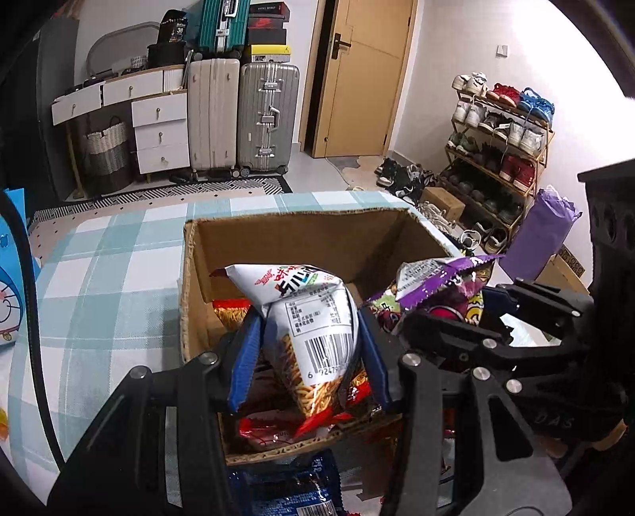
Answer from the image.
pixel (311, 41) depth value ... 1.62 metres.
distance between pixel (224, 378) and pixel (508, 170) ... 1.89 metres.
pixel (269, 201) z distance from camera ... 0.51 metres.
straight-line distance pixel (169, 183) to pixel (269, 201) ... 1.60 metres.
